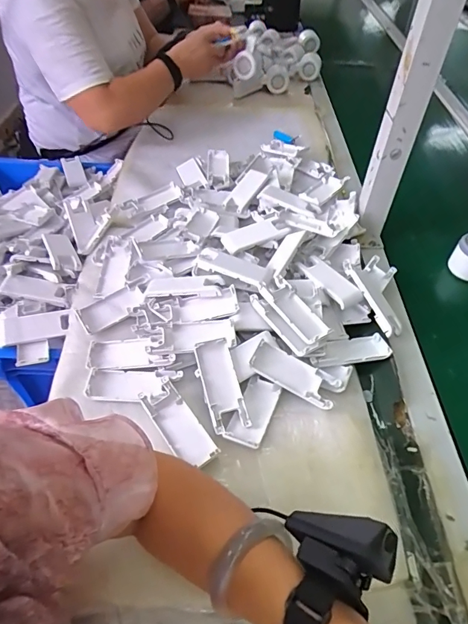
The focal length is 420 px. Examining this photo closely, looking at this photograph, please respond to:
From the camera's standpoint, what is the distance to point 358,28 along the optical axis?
7.296 ft

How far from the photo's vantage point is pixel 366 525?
269 millimetres

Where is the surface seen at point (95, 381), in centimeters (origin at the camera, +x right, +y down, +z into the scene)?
(-16.3, 8.2, 50.0)

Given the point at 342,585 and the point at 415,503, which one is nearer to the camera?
the point at 342,585

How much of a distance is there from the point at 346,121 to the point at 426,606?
1.312 metres

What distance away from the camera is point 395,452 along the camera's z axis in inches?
17.86

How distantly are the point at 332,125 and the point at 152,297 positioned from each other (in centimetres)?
70.1

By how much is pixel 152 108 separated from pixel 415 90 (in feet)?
1.778

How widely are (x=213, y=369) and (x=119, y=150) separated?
2.491 feet

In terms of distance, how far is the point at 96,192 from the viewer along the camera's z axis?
2.600 feet

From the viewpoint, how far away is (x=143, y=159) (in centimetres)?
82.8

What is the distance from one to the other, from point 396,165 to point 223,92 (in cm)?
62.3

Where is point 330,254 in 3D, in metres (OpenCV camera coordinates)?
(0.143, -0.085, 0.625)

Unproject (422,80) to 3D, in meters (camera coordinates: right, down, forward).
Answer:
(0.237, -0.291, 0.533)

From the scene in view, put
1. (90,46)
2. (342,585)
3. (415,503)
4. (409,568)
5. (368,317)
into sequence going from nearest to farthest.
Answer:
(342,585) → (409,568) → (415,503) → (368,317) → (90,46)

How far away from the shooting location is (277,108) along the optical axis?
1.025 m

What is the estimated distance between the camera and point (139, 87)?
2.647 feet

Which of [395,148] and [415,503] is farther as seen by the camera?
[395,148]

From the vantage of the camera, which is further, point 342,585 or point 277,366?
point 277,366

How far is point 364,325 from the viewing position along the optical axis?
558 mm

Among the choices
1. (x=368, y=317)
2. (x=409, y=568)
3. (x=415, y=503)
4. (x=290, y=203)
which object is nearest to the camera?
(x=409, y=568)

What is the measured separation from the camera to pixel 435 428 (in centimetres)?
47.4

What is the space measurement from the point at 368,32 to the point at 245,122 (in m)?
1.570
